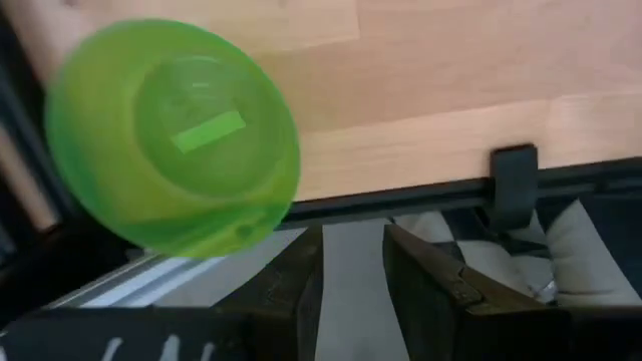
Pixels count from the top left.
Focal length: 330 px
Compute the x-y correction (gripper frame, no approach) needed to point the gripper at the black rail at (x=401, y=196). Move 4.0cm to the right and 2.4cm down.
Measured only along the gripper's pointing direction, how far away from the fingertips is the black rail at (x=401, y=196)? Something like 10.0cm.
